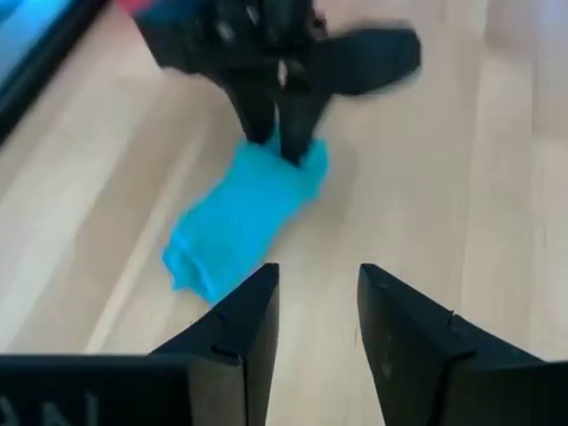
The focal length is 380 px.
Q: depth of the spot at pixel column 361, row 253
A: Approximately 279 mm
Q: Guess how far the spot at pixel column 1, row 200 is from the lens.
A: Approximately 296 mm
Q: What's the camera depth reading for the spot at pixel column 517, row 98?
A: Approximately 348 mm
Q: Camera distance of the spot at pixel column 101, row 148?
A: Approximately 318 mm
